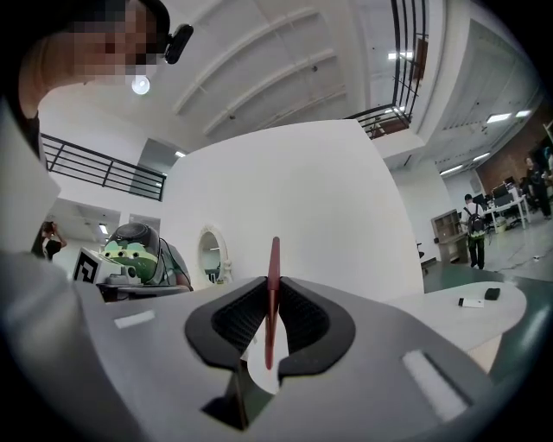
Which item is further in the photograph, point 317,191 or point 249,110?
point 249,110

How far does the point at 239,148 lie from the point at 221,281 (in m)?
1.44

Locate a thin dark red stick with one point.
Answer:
(273, 258)

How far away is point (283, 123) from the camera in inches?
180.74

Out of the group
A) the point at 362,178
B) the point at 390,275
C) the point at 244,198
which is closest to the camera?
the point at 390,275

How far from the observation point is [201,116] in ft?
12.21

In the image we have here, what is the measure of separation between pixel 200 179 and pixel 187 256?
1144mm

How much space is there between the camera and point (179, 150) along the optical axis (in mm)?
3939

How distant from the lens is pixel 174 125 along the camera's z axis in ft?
11.22

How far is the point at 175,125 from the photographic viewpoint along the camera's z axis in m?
3.45

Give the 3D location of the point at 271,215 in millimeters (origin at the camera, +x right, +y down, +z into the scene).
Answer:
(-42, -33, 1029)

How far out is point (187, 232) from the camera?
1726 mm

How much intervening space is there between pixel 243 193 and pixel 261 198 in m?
0.23

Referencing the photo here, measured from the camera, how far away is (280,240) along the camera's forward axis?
0.96 metres

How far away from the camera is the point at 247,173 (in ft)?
4.08

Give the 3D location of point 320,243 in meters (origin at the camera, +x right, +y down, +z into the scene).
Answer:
(0.279, 0.152, 0.815)

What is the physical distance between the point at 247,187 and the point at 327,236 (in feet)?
2.75

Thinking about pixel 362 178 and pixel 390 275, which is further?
pixel 362 178
